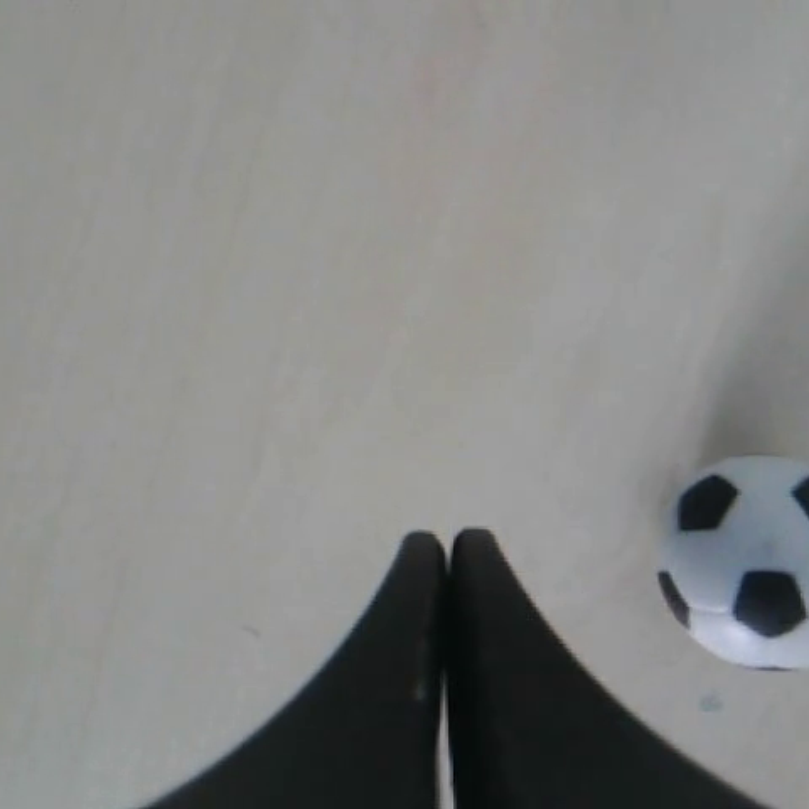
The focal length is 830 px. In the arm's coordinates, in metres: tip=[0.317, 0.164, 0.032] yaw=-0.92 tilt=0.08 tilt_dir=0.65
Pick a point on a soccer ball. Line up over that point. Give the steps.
Soccer ball: pixel (771, 562)
Going straight down, the gripper lands at: (450, 485)
Offset right in the image ≈ 0.046 m
Offset up in the image ≈ 0.004 m
Image right, in the arm's axes = (cos(yaw), sin(yaw)) = (cos(-0.92), sin(-0.92)) = (0.606, -0.796)
Image up, in the arm's axes = (-sin(yaw), cos(yaw)) = (0.796, 0.606)
Move = offset right × image right + offset up × image up = 0.046 × (0.606, -0.796) + 0.004 × (0.796, 0.606) = (0.031, -0.034) m
Goal = tip + move = (0.317, 0.164) + (0.031, -0.034) = (0.348, 0.130) m
Distance to move = √(0.031² + (-0.034)²) = 0.046 m
Lined up to begin with (within 0.02 m)? 0.046 ≥ 0.02, so no
